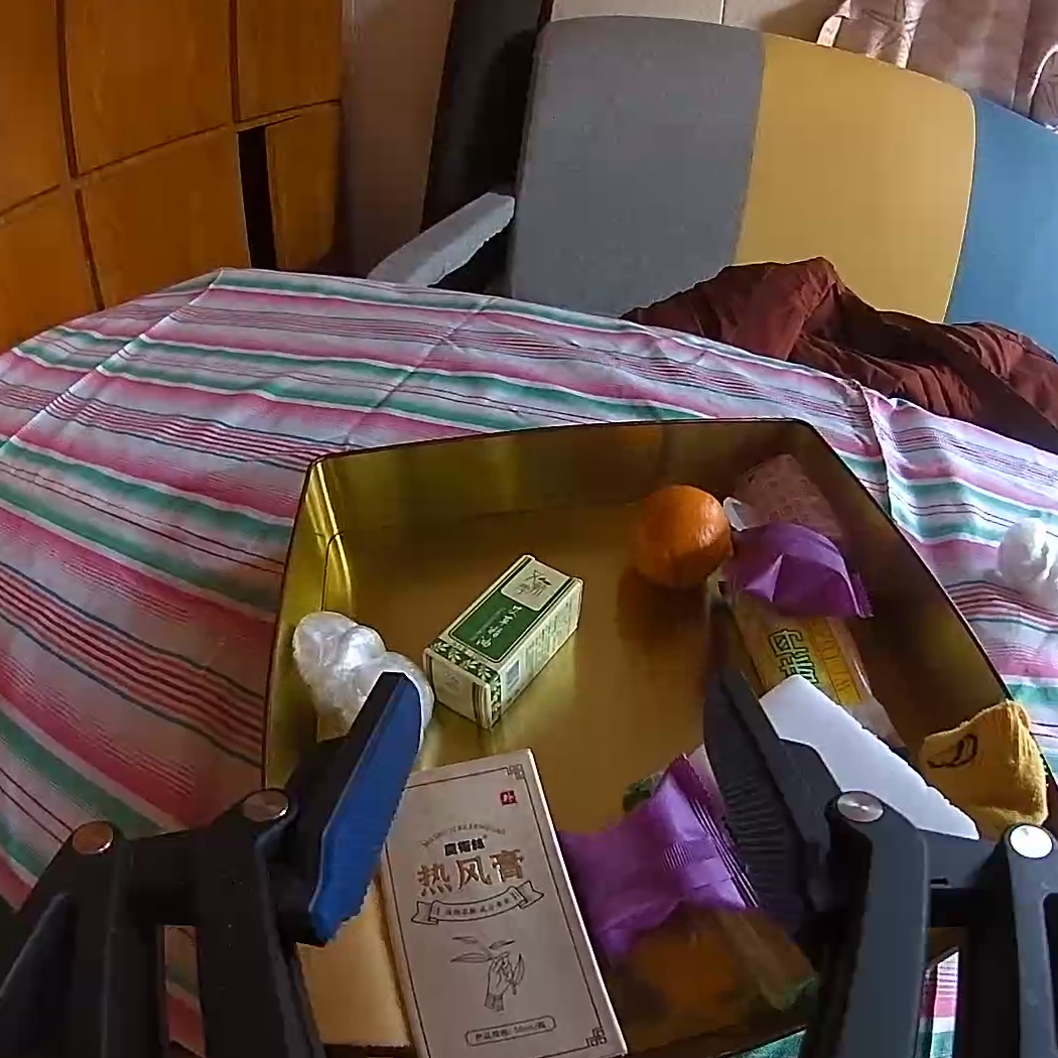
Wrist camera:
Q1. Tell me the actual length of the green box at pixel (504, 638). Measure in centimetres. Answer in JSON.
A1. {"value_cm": 7.6}

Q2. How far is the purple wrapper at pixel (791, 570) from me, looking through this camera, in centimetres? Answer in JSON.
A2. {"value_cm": 25.4}

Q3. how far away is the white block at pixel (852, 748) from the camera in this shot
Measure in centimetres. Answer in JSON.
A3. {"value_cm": 18.4}

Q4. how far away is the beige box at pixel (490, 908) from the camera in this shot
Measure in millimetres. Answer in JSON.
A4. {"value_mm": 141}

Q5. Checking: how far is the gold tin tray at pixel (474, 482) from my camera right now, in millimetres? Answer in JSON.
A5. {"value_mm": 323}

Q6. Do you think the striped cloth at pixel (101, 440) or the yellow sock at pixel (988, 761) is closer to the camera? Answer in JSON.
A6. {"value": "yellow sock"}

